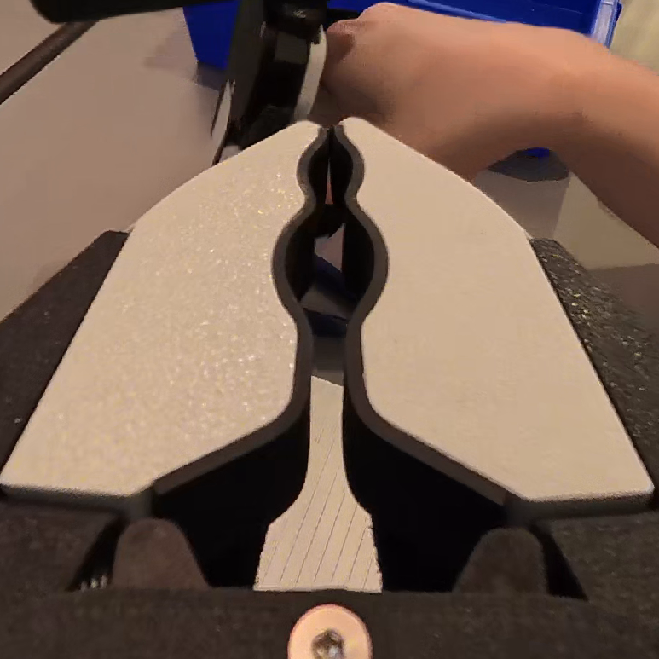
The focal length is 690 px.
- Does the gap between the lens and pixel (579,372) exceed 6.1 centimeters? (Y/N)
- Y
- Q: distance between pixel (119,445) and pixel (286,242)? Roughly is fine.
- around 4 centimeters
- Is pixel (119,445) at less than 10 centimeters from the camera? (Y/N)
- Y
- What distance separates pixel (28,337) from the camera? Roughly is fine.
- around 8 centimeters
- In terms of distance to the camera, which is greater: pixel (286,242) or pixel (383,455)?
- pixel (286,242)
